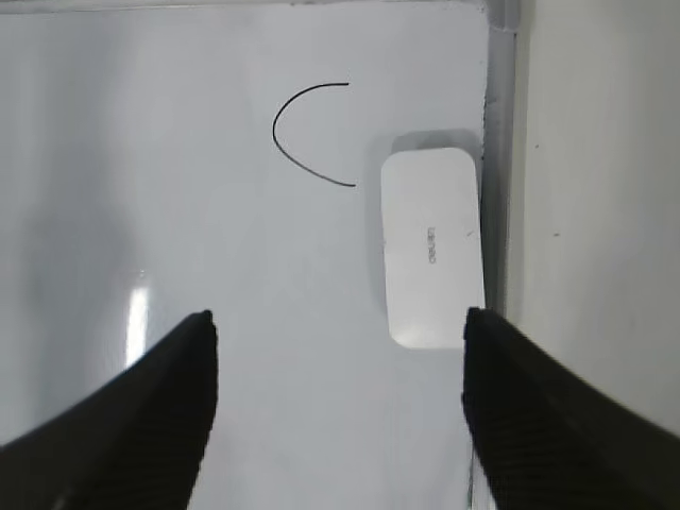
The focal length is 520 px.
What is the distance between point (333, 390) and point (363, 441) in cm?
4.1

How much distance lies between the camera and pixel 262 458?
0.382 m

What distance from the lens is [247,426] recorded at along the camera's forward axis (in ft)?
1.265

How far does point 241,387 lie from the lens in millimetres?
387

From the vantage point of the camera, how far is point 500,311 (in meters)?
0.357

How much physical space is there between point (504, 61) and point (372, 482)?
0.306m

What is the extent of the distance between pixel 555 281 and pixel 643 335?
64mm

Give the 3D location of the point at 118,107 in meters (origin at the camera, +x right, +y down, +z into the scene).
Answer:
(-0.175, -0.100, 0.410)

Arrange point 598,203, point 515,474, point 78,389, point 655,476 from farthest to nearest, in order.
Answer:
point 78,389, point 598,203, point 515,474, point 655,476

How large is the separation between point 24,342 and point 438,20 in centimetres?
40.2

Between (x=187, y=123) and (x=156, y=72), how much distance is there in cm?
4.8

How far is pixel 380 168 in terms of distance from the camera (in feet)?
1.222

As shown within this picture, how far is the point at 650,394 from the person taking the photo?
34.2cm

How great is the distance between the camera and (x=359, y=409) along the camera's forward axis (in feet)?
1.217

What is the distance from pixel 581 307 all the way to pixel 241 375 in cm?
24.4

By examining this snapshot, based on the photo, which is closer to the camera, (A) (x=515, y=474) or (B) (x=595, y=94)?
(A) (x=515, y=474)

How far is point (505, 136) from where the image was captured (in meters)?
0.359

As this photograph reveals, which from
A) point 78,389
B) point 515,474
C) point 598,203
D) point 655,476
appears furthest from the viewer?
point 78,389

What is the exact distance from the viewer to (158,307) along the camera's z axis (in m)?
0.400

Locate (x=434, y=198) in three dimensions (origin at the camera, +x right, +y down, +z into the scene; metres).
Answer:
(0.064, -0.026, 0.363)

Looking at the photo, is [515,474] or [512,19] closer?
[515,474]

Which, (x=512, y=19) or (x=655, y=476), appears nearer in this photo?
(x=655, y=476)

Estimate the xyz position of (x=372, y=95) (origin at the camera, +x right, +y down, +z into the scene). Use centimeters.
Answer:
(2.2, -10.1, 37.5)
